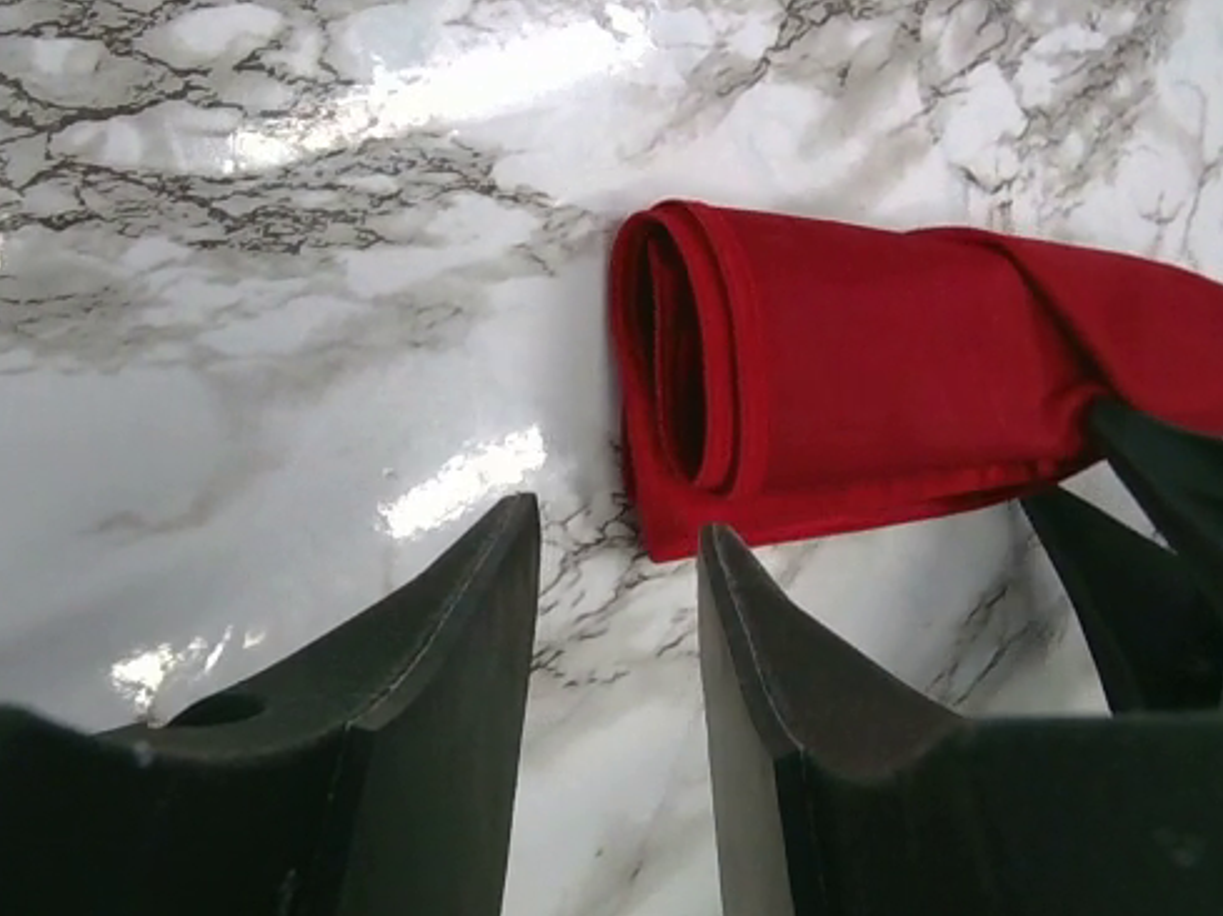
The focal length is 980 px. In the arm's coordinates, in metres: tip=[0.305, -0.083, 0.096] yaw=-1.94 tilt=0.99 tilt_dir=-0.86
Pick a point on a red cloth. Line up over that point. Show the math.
Red cloth: pixel (829, 379)
Going straight down, the gripper lands at: (408, 493)
Error right in the image ≈ 0.098 m
Error up in the image ≈ 0.025 m
Image right, in the arm's axes = (cos(yaw), sin(yaw)) = (cos(-1.94), sin(-1.94)) = (-0.361, -0.933)
Image up, in the arm's axes = (-sin(yaw), cos(yaw)) = (0.933, -0.361)
Move = error right × image right + error up × image up = 0.098 × (-0.361, -0.933) + 0.025 × (0.933, -0.361) = (-0.012, -0.100) m
New position = tip + move = (0.305, -0.083) + (-0.012, -0.100) = (0.293, -0.183) m
Distance to move = √((-0.012)² + (-0.100)²) = 0.101 m
Lined up before the move (within 0.02 m)? 0.101 ≥ 0.02, so no
